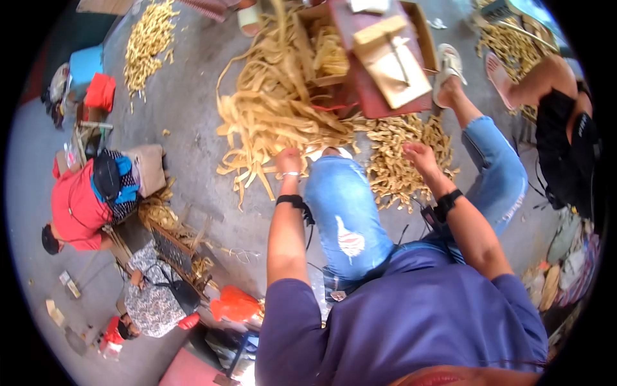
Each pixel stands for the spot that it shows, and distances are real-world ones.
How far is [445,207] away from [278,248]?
352mm

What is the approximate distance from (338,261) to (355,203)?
0.14m

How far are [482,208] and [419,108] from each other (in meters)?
0.25

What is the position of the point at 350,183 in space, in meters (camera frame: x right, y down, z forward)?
(0.063, -0.009, 0.277)

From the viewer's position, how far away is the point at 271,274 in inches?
13.41

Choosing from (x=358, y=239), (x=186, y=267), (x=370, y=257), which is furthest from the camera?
(x=186, y=267)

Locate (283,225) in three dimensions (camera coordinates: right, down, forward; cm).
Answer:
(-4.6, 7.3, 39.6)

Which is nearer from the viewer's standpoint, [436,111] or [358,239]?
[358,239]

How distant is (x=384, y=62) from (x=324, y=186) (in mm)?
209

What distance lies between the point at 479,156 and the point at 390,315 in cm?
42.1

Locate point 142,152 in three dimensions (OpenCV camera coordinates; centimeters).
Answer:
(-86.1, -19.4, 76.3)

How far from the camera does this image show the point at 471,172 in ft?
1.94

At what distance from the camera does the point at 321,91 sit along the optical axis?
1.975ft

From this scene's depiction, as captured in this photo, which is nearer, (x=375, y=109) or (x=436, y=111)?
(x=375, y=109)

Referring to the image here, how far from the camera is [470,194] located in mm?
347

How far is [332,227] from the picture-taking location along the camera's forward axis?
0.973 ft

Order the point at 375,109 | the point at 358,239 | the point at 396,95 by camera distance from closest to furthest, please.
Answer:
the point at 396,95 < the point at 375,109 < the point at 358,239

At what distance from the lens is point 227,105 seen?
0.75 metres

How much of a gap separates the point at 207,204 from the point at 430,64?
1184 mm

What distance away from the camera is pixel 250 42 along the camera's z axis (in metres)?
0.61

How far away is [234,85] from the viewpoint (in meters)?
0.71

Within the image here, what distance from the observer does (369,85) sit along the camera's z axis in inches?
10.16
